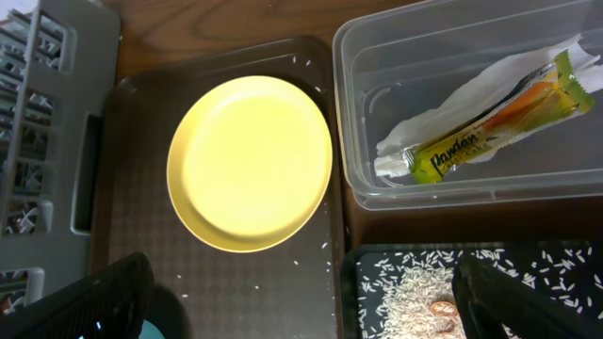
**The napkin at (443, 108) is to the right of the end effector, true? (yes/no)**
Yes.

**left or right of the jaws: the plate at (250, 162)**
Left.

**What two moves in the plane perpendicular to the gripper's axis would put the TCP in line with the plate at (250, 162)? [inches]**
Left by 2.1 inches; down by 2.4 inches.

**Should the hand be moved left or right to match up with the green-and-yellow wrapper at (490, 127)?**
Right.

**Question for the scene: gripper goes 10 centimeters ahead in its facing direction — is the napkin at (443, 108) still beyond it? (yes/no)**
Yes.

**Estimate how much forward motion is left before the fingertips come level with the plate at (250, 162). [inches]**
9.2 inches.

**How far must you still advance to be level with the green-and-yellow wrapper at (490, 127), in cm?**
15.5 centimeters.

